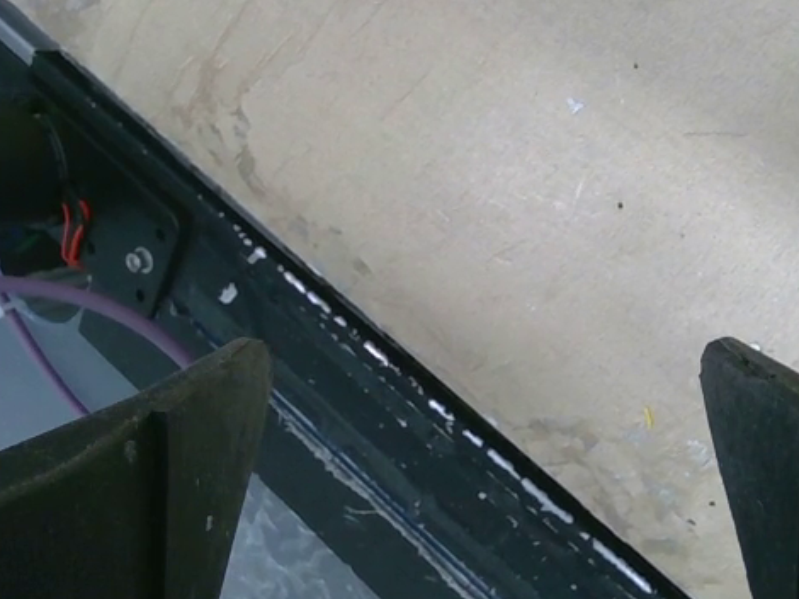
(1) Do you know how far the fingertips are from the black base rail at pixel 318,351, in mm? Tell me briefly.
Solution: About 205mm.
